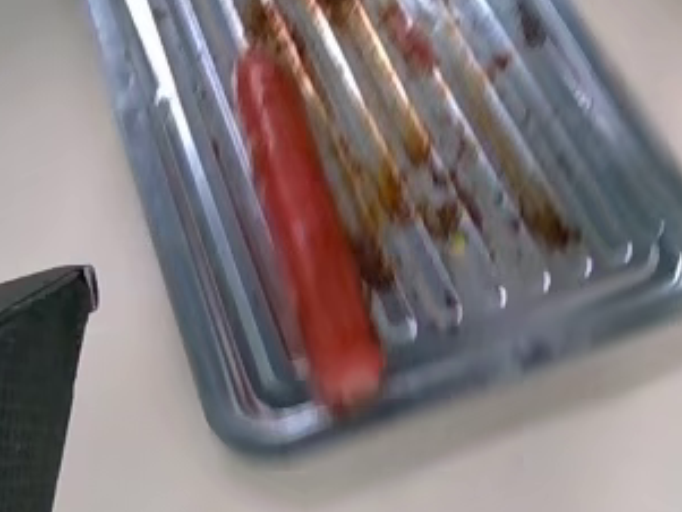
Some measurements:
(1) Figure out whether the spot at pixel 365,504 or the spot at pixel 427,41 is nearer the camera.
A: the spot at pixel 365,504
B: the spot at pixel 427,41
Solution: A
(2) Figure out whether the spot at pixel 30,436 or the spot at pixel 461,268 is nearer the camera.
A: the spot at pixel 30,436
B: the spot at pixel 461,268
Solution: A
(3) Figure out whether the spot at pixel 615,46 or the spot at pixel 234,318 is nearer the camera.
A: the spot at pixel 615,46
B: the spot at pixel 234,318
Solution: B
